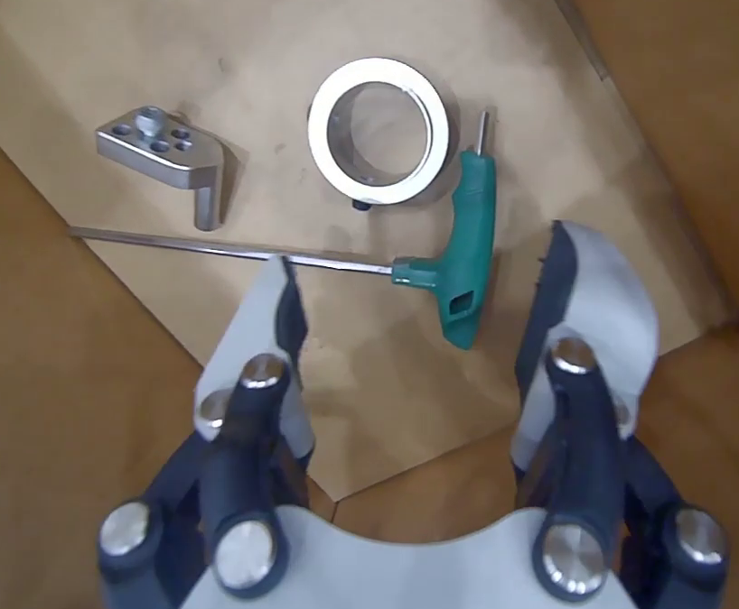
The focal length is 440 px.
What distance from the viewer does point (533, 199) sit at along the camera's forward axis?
15.7 centimetres

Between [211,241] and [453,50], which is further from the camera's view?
[211,241]

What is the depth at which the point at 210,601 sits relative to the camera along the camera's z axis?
0.198 ft

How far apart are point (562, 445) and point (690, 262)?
133 mm

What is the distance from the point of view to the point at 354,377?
0.212 metres

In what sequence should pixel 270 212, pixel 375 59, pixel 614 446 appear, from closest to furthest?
1. pixel 614 446
2. pixel 375 59
3. pixel 270 212

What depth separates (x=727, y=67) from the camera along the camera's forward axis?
0.067 meters

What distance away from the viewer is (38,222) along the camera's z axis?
189 mm

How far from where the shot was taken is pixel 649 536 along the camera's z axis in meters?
0.065

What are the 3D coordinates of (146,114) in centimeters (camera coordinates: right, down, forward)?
(-8.3, -7.0, 16.0)

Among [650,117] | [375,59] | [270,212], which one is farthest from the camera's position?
[270,212]

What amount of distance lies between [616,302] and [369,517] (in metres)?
0.190

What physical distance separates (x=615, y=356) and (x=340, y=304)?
0.438ft

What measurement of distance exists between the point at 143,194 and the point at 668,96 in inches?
7.86

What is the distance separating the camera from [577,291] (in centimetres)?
8.2

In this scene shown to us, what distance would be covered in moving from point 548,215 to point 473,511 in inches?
5.01

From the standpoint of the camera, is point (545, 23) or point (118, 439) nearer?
point (545, 23)

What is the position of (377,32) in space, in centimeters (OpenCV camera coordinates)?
(0.1, -9.5, 14.2)

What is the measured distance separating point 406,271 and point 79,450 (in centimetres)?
13.6

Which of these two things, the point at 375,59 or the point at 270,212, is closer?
the point at 375,59

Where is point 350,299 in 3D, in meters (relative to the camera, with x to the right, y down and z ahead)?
(-0.010, -0.002, 0.193)

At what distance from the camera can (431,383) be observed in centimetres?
20.4

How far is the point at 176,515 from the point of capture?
7.8cm
